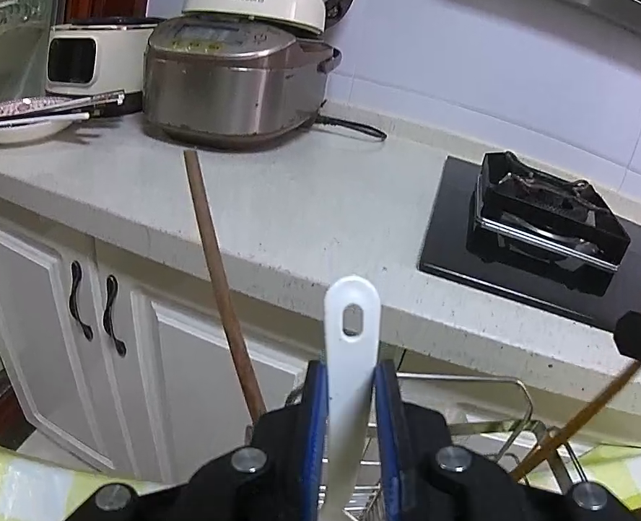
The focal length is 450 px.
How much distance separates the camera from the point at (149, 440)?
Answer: 0.668 metres.
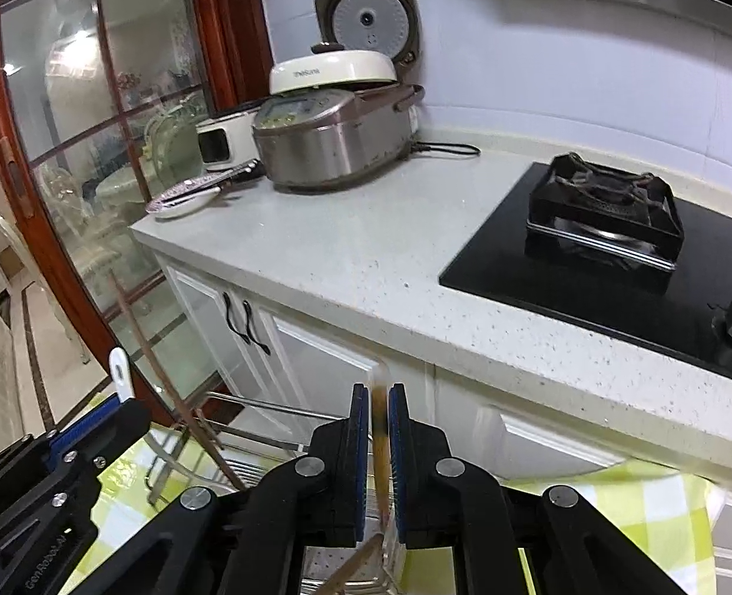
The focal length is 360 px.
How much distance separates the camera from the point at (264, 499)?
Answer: 0.066 metres.
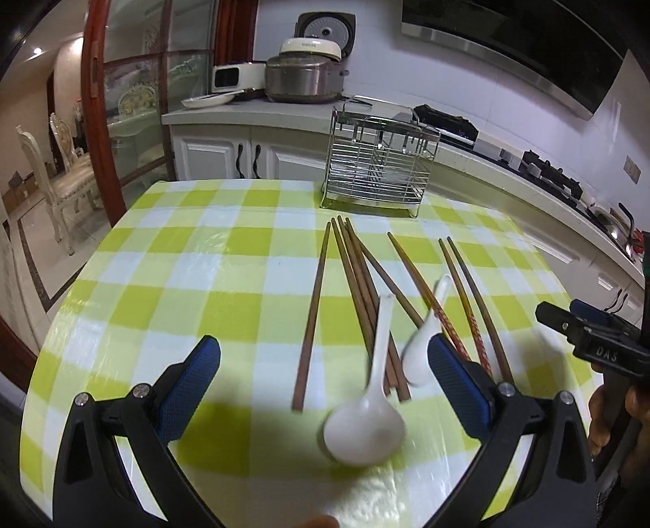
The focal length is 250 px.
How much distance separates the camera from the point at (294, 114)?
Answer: 0.536 metres.
